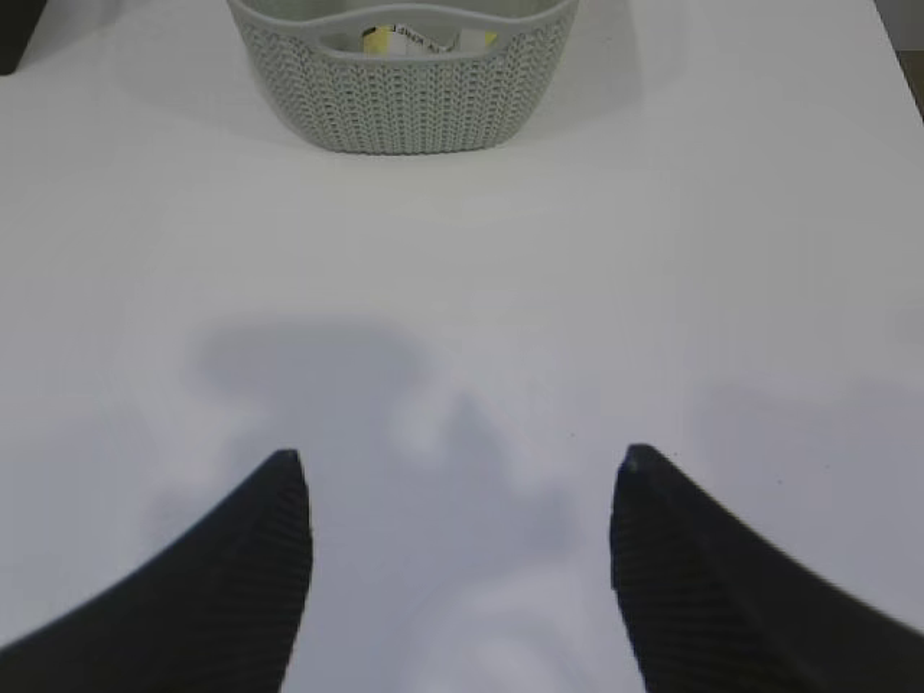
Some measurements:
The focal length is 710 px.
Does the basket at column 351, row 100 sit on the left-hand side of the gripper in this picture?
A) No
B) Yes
B
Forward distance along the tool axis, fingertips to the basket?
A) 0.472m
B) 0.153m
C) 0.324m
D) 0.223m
D
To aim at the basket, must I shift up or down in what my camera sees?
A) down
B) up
B
